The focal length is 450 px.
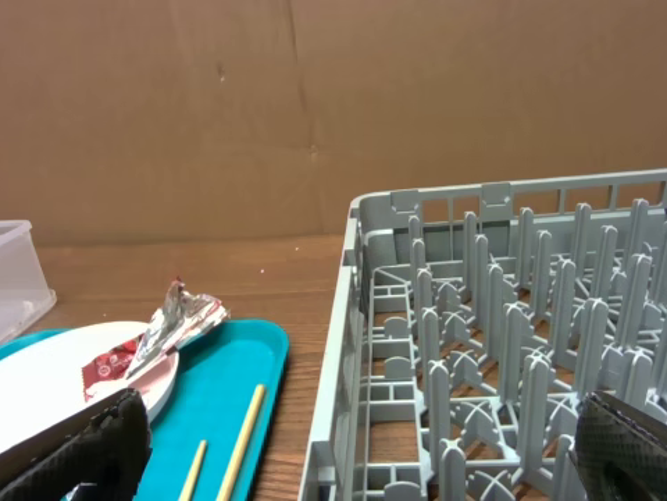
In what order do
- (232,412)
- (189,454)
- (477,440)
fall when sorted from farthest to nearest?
1. (232,412)
2. (189,454)
3. (477,440)

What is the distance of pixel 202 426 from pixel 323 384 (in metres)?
0.165

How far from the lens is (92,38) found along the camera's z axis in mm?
582

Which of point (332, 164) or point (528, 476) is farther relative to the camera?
point (332, 164)

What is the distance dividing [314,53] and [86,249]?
46.2 cm

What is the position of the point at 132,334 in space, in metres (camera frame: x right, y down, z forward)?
(-0.190, 0.080, 0.439)

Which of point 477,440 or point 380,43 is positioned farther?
point 380,43

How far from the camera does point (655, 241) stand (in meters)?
0.431

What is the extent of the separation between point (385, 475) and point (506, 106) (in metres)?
0.442

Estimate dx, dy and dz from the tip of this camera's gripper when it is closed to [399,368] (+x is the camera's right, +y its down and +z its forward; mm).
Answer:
(45, 54, 243)

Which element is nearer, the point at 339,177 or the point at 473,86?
the point at 473,86

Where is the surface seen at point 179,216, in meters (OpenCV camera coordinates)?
(-0.224, -0.050, 0.677)

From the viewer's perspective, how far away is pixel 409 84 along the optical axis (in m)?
0.540

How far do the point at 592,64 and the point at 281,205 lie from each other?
0.425 m

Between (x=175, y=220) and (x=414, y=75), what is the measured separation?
398 millimetres

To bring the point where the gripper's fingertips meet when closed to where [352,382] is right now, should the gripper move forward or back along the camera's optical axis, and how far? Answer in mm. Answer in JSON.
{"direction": "forward", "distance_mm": 181}

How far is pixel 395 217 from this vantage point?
47.8cm

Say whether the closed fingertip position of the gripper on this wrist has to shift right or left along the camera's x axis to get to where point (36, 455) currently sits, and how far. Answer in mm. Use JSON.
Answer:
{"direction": "left", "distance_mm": 49}

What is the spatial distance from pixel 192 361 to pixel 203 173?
308mm

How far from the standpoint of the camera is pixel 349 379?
0.267m

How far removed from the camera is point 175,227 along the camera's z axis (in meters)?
0.687

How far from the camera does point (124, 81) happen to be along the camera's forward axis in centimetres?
59.9

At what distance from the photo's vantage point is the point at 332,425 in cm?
20.4

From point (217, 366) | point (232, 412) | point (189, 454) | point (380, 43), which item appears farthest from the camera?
point (380, 43)

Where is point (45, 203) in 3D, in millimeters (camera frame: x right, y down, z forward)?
(-438, -71, 709)

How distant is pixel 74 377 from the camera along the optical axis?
412 mm

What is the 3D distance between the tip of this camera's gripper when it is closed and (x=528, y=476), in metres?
0.225
